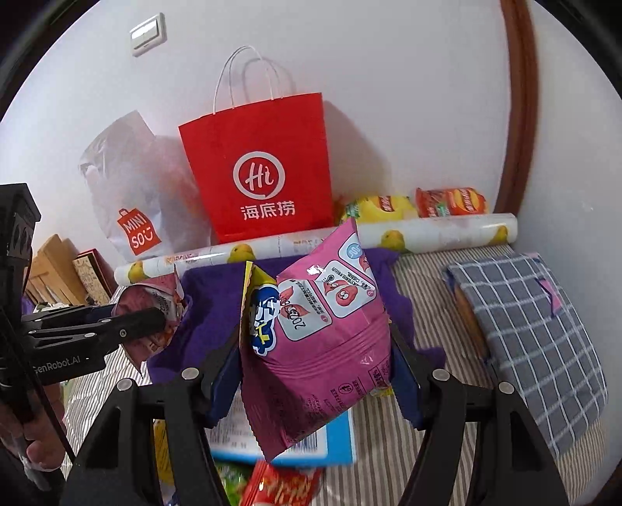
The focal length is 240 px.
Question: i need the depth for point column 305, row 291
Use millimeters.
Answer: 95 millimeters

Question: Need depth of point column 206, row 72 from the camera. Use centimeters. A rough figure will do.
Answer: 31 centimeters

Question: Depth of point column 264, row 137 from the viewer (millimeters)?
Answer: 312 millimeters

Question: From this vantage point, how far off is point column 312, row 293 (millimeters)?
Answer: 95 millimeters

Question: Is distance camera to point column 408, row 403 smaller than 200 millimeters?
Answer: yes

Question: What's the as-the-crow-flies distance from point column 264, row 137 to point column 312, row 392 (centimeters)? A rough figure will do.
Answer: 34 centimeters

